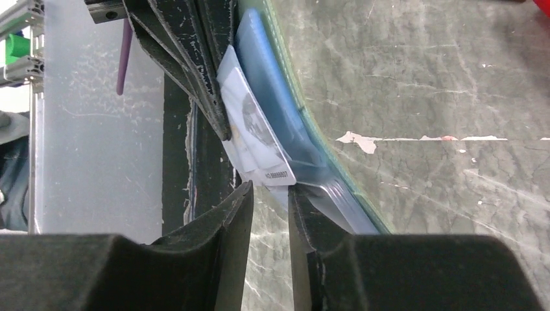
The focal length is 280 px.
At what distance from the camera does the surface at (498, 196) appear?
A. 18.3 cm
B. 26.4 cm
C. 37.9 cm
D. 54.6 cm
A
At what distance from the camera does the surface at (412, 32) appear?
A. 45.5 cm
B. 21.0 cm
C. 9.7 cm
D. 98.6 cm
B
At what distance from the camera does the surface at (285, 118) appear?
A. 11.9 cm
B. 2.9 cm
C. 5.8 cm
A
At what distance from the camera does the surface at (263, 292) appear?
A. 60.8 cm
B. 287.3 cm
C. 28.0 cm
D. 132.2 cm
C
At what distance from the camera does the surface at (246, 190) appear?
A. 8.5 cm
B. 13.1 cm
B
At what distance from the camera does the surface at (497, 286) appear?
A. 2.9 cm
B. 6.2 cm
A
